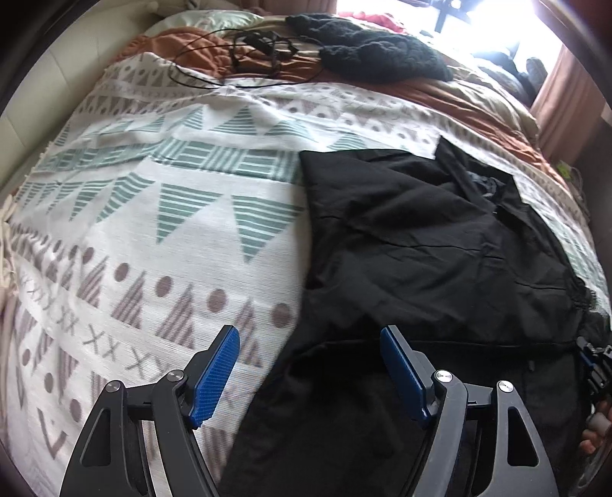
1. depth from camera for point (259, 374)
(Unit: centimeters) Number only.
12.7
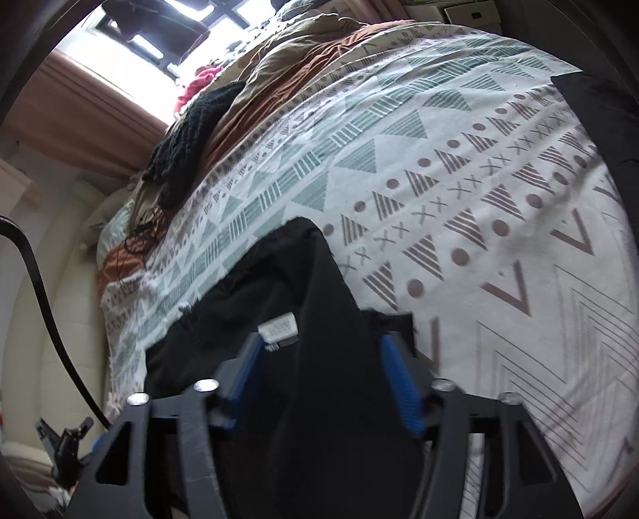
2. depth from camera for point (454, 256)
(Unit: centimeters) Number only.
17.9
